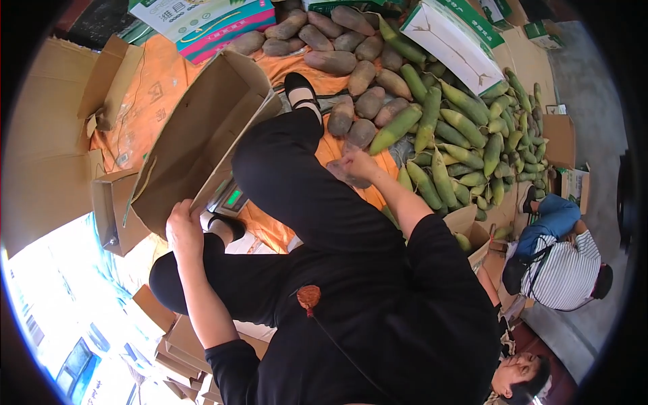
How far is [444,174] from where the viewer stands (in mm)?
618

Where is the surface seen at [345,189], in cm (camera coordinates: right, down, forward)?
(4.9, -2.1, 37.9)

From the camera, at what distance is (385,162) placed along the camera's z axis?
697 mm

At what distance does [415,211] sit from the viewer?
34.6cm

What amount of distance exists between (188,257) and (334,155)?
0.548 meters

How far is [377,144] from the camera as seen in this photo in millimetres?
653

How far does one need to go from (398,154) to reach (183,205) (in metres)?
0.677

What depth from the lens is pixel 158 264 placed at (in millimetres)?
319

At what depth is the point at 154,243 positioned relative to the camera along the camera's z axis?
0.702 meters

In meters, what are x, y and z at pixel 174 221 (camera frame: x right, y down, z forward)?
(-0.242, 0.034, 0.285)

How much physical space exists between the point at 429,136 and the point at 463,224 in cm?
43.1

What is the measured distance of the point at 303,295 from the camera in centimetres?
27.9

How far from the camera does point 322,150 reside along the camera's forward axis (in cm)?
68.7

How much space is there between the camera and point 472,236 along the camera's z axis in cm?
75.2

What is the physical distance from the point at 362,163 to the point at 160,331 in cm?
122.8

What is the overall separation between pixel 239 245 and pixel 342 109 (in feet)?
1.994

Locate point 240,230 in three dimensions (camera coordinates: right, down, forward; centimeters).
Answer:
(-26.9, 10.2, 67.6)
